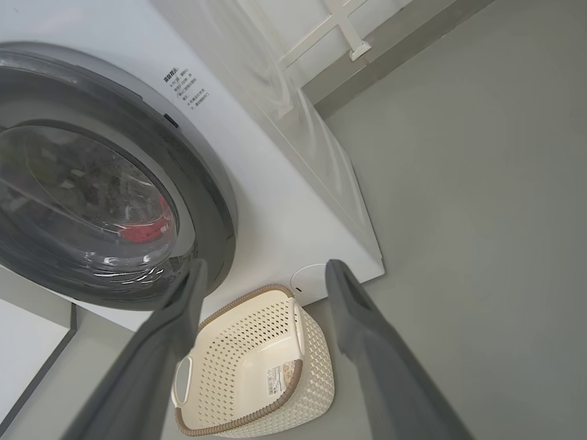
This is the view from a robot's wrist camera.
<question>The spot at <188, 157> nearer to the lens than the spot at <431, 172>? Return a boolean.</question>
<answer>true</answer>
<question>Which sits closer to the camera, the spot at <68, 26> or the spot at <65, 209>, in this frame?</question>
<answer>the spot at <68, 26></answer>
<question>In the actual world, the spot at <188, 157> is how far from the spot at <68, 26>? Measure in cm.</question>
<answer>16.8 cm</answer>
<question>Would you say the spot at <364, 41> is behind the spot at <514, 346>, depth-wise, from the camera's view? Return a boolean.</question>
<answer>true</answer>
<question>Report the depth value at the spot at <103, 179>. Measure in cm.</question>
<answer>44.7 cm</answer>
